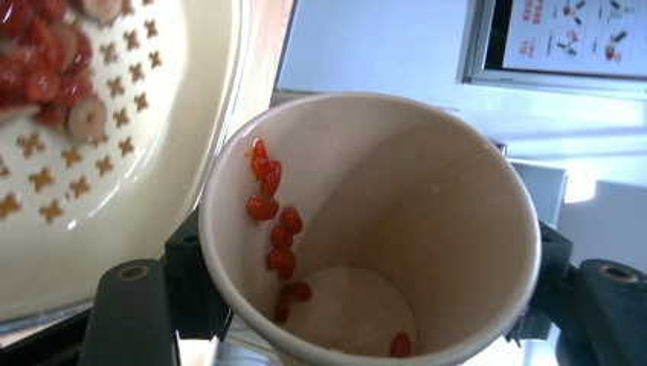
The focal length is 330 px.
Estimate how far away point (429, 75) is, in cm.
142.3
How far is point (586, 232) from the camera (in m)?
2.003
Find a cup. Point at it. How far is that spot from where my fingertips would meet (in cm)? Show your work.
Where the fingertips would meet: pixel (349, 202), depth ≈ 11.2 cm
Cup: pixel (417, 247), depth ≈ 11.6 cm
Ahead = object depth - fingertip depth = 11.6 - 11.2 = 0.4 cm
Right of the fingertips ≈ 2.4 cm
Down from the fingertips ≈ 1.6 cm
Straight-line distance = sqrt(ahead^2 + right^2 + down^2) = sqrt(0.4^2 + 2.4^2 + 1.6^2) = 2.9 cm
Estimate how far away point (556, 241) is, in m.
0.070
